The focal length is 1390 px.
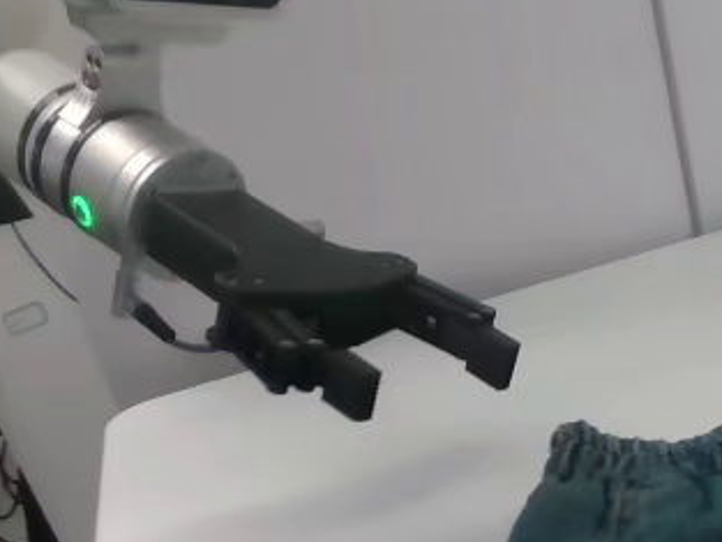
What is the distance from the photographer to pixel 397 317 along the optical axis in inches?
21.51

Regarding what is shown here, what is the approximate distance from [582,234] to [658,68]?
11.2 cm

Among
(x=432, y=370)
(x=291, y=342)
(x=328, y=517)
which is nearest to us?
(x=291, y=342)

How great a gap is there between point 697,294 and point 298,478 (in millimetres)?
254

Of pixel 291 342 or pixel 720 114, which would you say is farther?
pixel 720 114

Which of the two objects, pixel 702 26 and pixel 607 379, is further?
pixel 702 26

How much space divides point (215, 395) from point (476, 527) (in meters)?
0.281

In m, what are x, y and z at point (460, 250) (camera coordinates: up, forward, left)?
(0.013, 0.867, -0.061)

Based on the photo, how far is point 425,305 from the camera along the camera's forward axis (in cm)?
54.6

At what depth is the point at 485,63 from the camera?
0.832 metres

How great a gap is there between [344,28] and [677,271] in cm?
24.1

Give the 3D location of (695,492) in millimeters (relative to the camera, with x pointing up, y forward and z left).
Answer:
(-89, 546, -134)

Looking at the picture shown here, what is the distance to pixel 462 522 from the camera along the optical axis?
23.63 inches

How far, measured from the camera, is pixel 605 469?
1.868ft

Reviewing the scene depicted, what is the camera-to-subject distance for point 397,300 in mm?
544

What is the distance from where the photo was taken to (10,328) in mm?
1501

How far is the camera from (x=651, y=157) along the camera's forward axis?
34.00 inches

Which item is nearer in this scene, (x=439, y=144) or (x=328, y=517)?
(x=328, y=517)

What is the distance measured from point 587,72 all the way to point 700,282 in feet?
0.480

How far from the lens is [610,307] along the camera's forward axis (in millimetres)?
796

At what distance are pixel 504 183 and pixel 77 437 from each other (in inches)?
32.51

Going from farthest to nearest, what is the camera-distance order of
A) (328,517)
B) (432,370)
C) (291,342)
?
(432,370) → (328,517) → (291,342)

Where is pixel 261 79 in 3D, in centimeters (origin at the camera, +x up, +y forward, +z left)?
(10.9, 81.8, 5.6)
